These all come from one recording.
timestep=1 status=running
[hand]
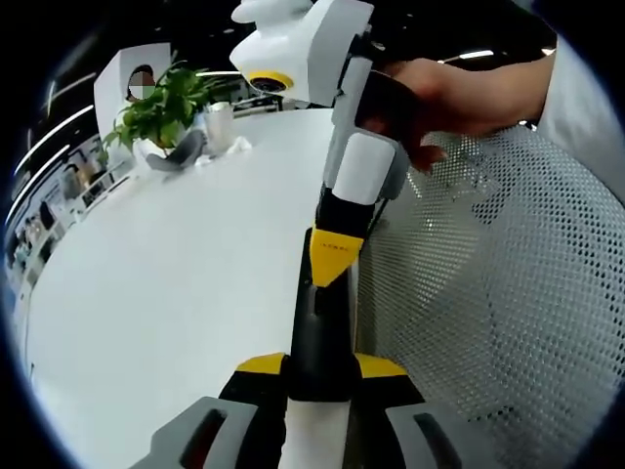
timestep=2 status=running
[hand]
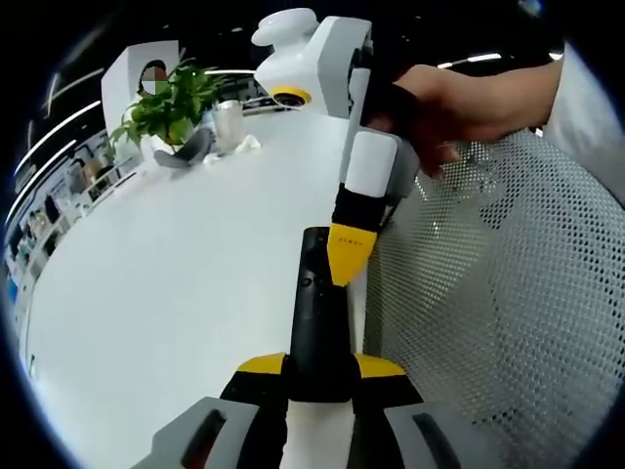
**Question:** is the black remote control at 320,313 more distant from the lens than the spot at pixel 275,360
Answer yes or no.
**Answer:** yes

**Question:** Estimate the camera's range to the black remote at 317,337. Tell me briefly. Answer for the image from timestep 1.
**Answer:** Depth: 11.3 cm.

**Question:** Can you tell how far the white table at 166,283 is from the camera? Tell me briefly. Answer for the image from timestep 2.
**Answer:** Roughly 16.4 cm.

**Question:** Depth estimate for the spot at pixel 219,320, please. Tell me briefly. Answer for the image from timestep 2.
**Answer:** Depth: 14.0 cm.

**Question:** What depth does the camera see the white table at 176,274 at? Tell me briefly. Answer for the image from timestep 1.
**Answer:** 17.3 cm or so.

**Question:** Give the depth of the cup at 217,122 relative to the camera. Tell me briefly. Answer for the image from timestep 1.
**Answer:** Roughly 39.4 cm.

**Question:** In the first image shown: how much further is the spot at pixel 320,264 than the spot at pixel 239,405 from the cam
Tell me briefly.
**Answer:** Around 5.8 cm deeper.

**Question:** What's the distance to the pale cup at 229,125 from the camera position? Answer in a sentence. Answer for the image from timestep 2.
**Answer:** I'd say 41.5 cm.

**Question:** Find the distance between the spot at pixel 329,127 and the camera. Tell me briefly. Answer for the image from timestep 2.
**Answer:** Close to 60.5 cm.

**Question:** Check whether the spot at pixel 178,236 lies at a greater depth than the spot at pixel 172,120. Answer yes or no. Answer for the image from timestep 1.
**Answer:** no

